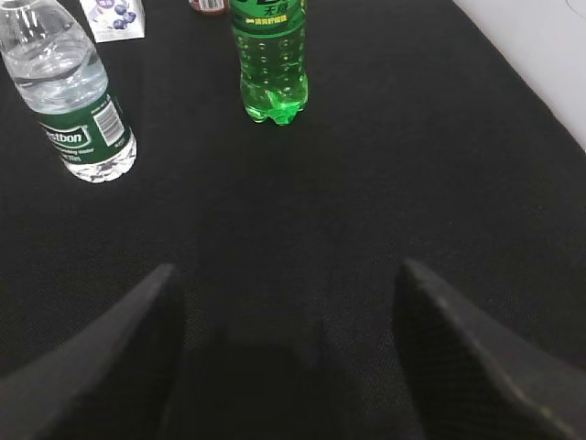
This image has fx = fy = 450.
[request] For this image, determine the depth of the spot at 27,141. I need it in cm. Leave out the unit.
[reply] 36.0
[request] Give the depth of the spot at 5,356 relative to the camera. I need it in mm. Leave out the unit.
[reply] 261
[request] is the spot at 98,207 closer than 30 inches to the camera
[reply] Yes.
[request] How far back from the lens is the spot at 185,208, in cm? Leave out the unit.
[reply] 32.2
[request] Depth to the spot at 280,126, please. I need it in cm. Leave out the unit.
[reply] 37.2
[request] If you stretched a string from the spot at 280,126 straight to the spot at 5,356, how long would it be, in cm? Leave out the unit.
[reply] 24.4
